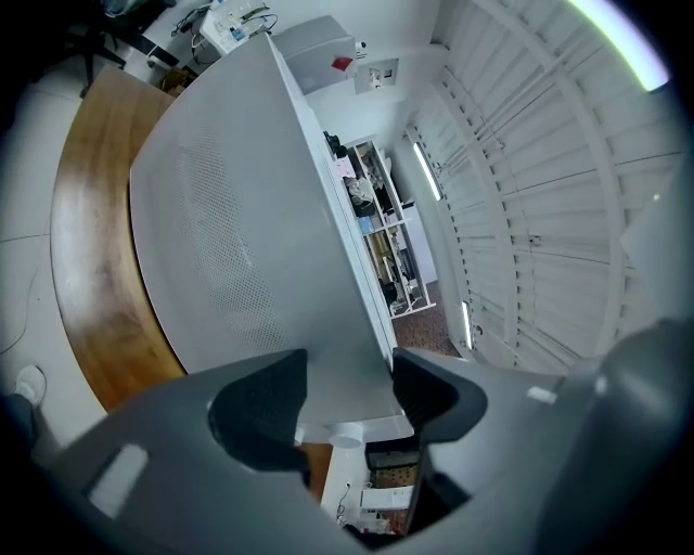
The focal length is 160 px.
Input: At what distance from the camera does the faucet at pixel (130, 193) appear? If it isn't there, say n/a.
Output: n/a
